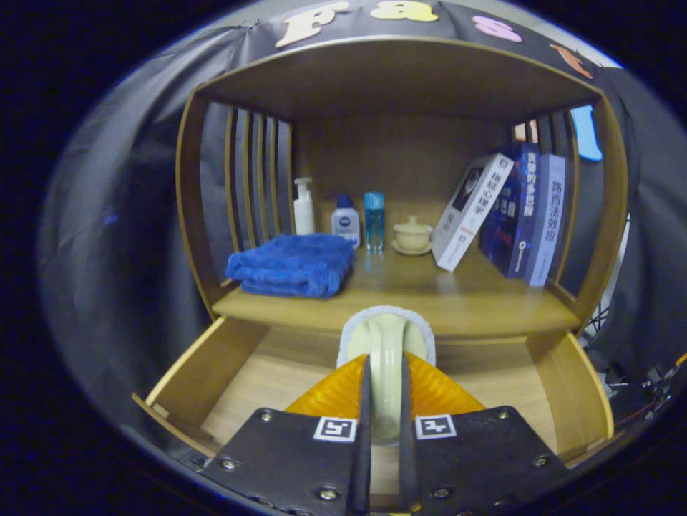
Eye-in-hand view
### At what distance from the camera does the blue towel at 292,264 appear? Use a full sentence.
The camera is separated from the blue towel at 292,264 by 31.6 centimeters.

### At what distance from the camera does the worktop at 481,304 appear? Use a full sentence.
The camera is separated from the worktop at 481,304 by 27.3 centimeters.

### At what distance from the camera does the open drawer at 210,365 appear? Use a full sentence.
The camera is separated from the open drawer at 210,365 by 26.7 centimeters.

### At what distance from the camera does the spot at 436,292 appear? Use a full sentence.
The camera is separated from the spot at 436,292 by 31.8 centimeters.

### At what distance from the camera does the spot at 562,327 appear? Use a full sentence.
The camera is separated from the spot at 562,327 by 19.1 centimeters.

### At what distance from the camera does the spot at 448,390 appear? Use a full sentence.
The camera is separated from the spot at 448,390 by 8.5 centimeters.

